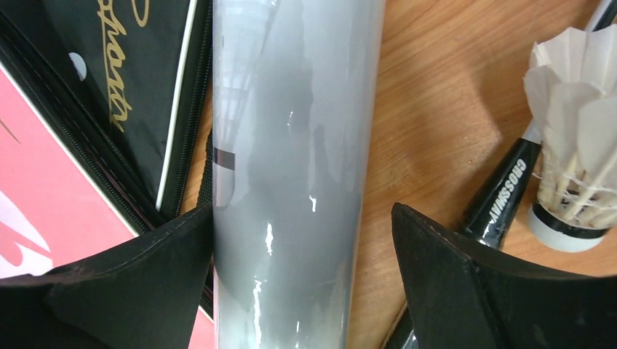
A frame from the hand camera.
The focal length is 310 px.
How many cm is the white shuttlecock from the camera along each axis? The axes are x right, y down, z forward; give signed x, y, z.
(8.3, -3.0, 9.7)
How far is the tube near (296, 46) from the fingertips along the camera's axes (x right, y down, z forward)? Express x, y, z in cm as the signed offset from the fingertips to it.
(0.3, -5.7, -5.2)
